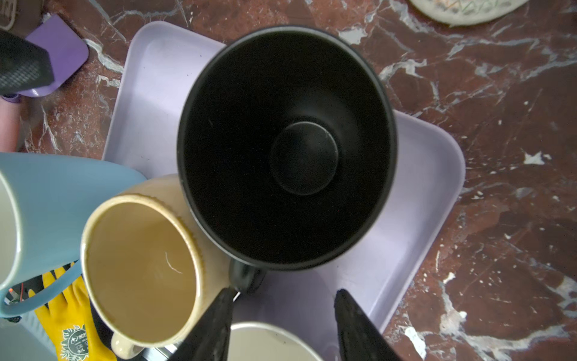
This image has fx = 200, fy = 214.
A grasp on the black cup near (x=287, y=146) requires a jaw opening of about nine centimetres.
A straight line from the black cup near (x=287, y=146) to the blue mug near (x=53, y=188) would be sixteen centimetres long.
